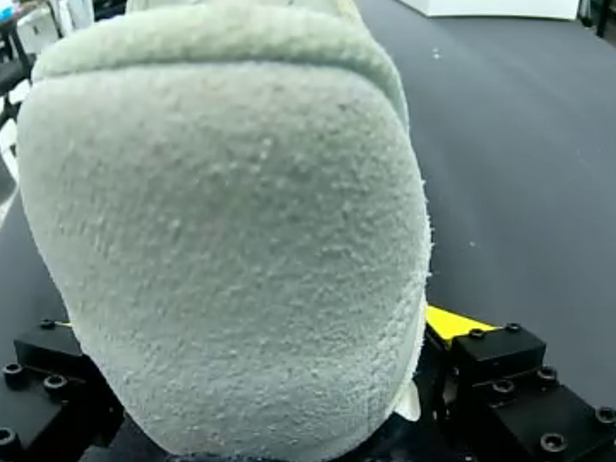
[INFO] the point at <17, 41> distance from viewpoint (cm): 118.2
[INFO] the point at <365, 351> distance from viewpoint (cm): 5.9
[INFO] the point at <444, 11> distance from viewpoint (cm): 35.6
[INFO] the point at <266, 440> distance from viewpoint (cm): 6.0
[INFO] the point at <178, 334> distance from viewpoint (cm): 5.2
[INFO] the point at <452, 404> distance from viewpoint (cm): 7.8
